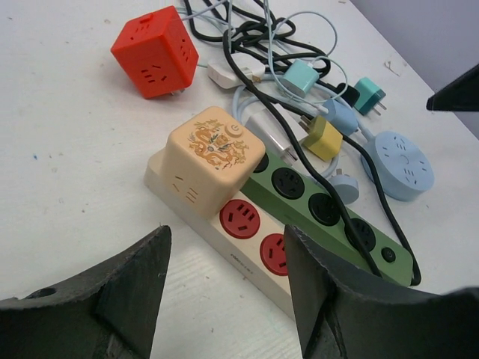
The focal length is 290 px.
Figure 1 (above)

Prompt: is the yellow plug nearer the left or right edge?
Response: Right.

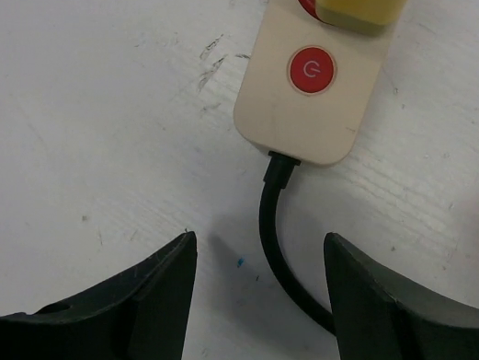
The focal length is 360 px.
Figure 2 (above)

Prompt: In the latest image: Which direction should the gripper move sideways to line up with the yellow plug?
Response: Right.

